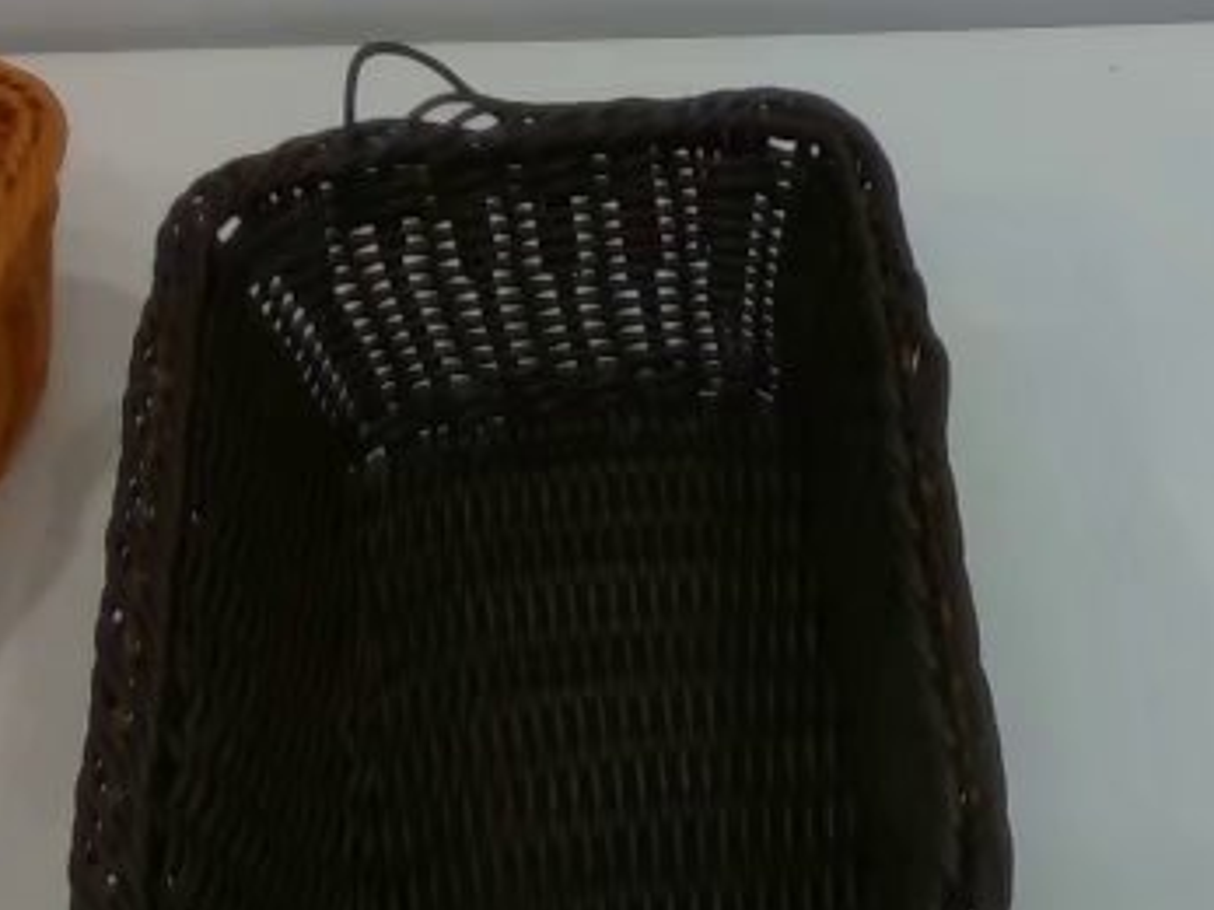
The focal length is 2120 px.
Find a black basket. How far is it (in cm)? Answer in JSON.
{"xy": [554, 614], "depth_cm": 59.4}
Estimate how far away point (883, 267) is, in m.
0.54
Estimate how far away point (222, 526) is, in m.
0.53
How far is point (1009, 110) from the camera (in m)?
0.71
